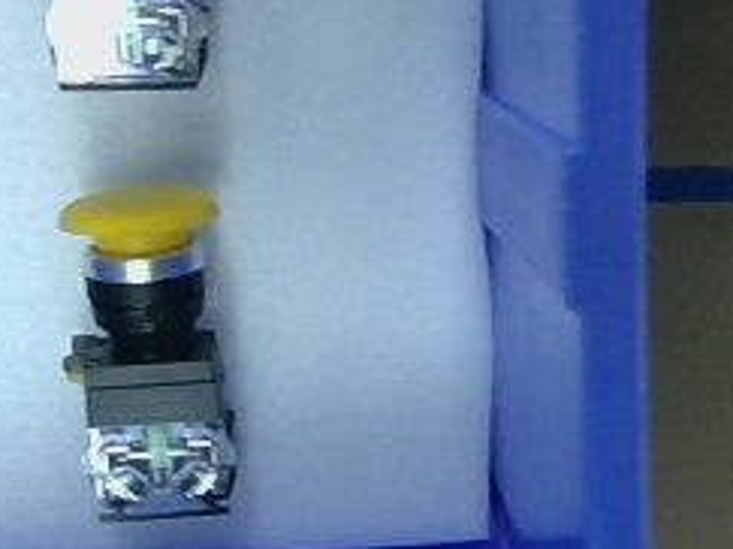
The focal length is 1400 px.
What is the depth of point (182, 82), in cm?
32.8
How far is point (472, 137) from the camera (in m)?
0.362
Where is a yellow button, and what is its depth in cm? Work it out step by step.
Pixel: (149, 221)
Edges: (65, 230), (215, 213)
Size in the image = √((215 - 65)² + (230 - 213)²) = 151 px
True size ≈ 3.6 cm
Distance from the camera = focal length × true size / size in the image = 1400 × 3.6 / 151 = 33.4 cm
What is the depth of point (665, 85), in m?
0.383
